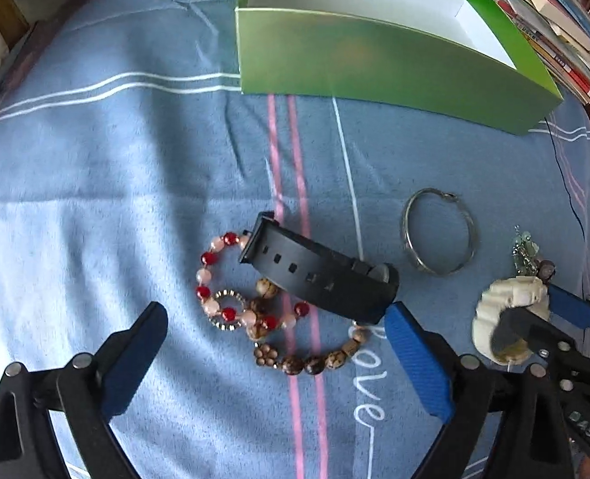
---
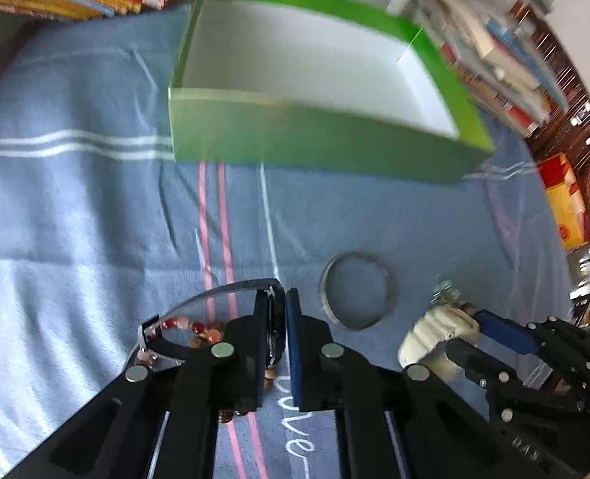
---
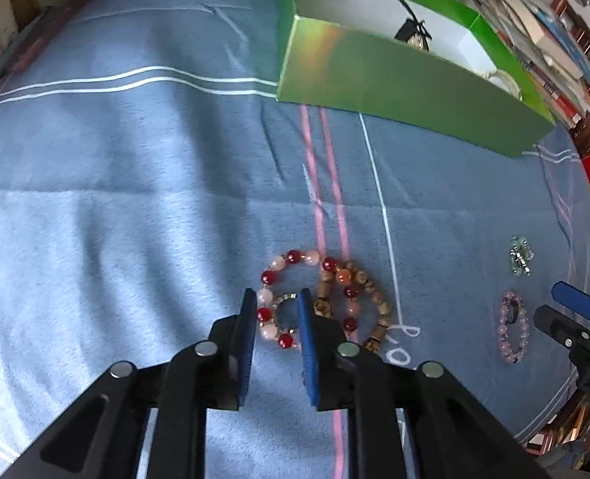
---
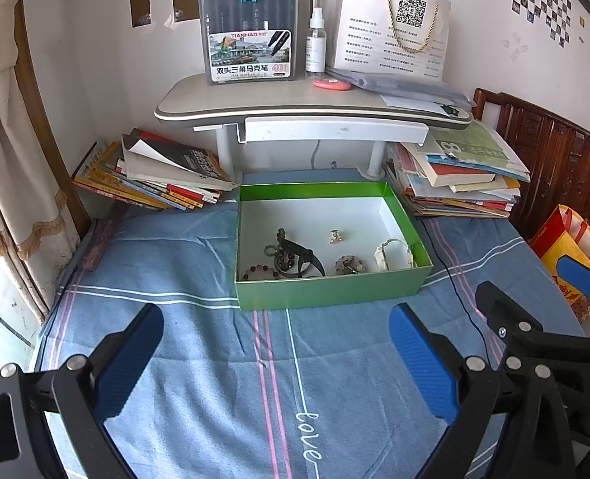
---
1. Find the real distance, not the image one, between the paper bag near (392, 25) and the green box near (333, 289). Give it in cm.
43.7 cm
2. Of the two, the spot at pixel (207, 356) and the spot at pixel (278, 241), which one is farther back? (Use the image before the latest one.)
the spot at pixel (278, 241)
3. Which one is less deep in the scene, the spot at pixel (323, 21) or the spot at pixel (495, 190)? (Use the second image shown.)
the spot at pixel (323, 21)
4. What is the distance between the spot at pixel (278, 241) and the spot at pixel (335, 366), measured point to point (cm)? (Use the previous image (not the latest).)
8.8 cm
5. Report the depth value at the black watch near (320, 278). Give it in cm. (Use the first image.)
10.9 cm
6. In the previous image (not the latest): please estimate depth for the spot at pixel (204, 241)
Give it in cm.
14.4 cm
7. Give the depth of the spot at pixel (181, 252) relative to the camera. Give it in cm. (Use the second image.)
17.0 cm
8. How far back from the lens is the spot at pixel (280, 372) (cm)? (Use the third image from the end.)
16.7 cm
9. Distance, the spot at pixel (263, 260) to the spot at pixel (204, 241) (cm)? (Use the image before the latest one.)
3.4 cm
